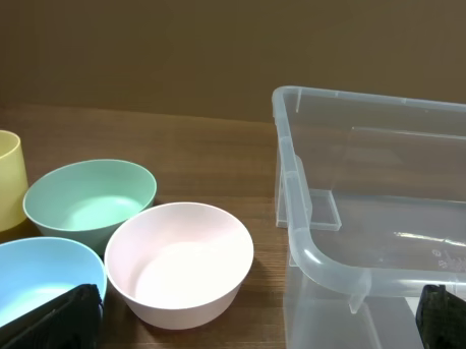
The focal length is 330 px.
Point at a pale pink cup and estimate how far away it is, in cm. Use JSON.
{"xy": [180, 249], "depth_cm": 32.2}
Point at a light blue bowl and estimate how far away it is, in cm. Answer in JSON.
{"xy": [19, 274], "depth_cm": 26.3}
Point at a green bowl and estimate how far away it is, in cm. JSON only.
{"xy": [92, 193], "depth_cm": 37.2}
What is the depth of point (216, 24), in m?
0.524
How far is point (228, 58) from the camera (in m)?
0.554
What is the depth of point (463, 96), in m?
0.600
